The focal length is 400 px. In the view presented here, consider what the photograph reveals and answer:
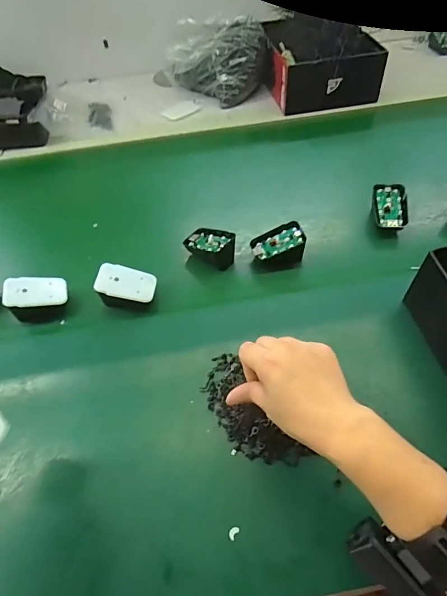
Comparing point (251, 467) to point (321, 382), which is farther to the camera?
point (251, 467)

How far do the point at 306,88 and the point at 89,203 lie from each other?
42.7 centimetres

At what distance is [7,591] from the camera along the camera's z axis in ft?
1.080

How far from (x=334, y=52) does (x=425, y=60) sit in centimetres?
28.5

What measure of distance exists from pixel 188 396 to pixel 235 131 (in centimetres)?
50.3

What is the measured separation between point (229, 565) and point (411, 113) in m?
0.760

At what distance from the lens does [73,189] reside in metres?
0.705

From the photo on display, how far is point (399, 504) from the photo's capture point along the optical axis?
27.6 centimetres

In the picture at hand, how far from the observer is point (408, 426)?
0.397 meters

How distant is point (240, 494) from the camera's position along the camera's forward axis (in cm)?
36.9

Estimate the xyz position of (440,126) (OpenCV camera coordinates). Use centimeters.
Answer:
(38.3, -30.3, 71.1)

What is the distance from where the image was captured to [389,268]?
1.707ft

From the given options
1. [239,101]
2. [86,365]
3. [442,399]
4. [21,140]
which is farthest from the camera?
[239,101]

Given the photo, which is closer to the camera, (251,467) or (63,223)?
(251,467)

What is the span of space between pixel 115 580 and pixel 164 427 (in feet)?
0.424

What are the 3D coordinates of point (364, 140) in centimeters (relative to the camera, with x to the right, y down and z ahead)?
(25.5, -28.4, 72.4)

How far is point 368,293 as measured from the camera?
0.498 meters

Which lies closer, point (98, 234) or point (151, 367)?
point (151, 367)

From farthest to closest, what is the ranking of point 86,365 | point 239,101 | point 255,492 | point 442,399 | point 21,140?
point 239,101
point 21,140
point 86,365
point 442,399
point 255,492

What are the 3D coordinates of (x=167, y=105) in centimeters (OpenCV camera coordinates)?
(-10.8, -37.0, 77.1)

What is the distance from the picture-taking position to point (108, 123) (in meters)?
0.736

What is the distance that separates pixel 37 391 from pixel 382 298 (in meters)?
0.407

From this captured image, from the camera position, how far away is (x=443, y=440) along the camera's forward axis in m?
0.388
